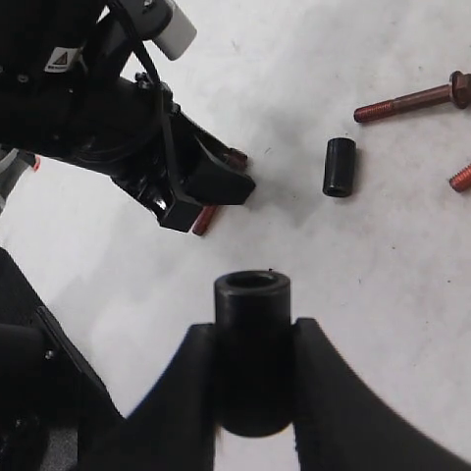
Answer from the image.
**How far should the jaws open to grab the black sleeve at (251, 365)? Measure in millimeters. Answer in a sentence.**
A grasp on the black sleeve at (251, 365) requires a jaw opening of about 17 millimeters.

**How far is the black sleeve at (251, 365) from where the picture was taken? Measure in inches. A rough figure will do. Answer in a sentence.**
The z-distance from the camera to the black sleeve at (251, 365) is 4 inches.

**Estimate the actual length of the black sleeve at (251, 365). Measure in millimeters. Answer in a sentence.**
In real life, the black sleeve at (251, 365) is about 37 millimeters long.

